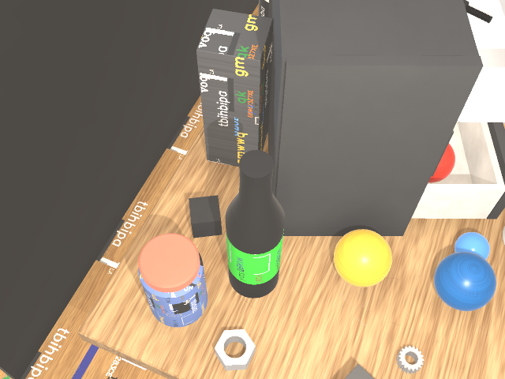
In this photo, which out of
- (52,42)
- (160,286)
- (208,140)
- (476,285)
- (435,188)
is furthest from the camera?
(52,42)

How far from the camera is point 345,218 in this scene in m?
0.70

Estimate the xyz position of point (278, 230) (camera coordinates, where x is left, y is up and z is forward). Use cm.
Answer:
(-2.5, -4.1, 57.8)

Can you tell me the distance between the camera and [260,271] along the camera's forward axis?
629mm

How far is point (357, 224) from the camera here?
711 mm

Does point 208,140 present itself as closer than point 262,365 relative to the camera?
No

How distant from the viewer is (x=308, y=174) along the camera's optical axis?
24.39 inches

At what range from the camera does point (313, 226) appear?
0.71m

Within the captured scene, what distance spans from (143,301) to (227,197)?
6.78 inches

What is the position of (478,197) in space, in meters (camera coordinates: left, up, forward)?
(-0.267, -0.010, 0.696)

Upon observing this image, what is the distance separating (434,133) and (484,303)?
0.21 meters

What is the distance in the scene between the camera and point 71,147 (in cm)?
119.6

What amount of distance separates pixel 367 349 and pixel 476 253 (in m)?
0.17

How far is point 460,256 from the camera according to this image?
0.66m

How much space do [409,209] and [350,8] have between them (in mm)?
261

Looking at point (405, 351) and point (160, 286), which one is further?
point (405, 351)

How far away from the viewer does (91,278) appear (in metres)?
1.47
